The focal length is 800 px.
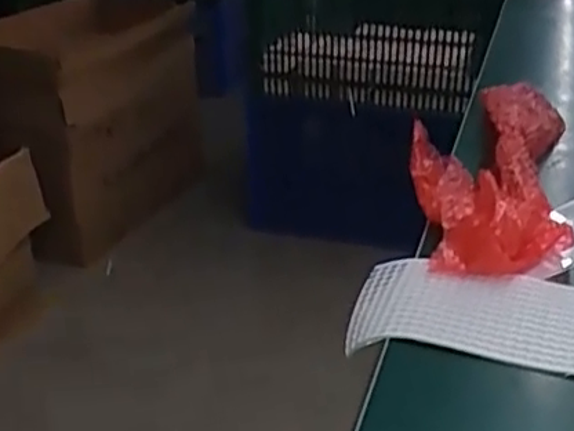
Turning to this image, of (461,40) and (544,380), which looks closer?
(544,380)

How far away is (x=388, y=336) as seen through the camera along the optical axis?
624 mm

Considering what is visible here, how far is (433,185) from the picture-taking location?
0.81 meters

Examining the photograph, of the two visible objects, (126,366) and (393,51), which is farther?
(393,51)

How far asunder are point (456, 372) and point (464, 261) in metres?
0.13

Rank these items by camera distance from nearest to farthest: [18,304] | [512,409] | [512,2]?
[512,409] < [18,304] < [512,2]

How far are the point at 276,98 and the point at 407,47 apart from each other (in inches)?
13.14

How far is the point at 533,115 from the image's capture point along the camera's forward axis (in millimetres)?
927

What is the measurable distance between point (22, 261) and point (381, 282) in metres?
1.06

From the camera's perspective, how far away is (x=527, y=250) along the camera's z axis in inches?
27.45

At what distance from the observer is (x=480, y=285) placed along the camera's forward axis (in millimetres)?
676

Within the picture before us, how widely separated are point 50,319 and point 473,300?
44.85 inches

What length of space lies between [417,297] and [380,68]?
1254 mm

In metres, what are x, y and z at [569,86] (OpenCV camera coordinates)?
(0.969, -0.443, 2.709)

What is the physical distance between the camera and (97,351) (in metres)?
1.60

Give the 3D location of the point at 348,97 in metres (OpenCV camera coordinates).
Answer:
(0.145, -0.279, 1.883)

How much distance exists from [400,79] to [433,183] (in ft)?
3.59

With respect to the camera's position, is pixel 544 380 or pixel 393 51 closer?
pixel 544 380

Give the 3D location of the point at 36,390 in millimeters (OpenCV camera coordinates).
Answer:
(-482, 336, 1558)

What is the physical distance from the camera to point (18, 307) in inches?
61.59

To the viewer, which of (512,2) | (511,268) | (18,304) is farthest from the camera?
(512,2)

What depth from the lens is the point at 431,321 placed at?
2.107ft

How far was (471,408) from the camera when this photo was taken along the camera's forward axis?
0.56 m
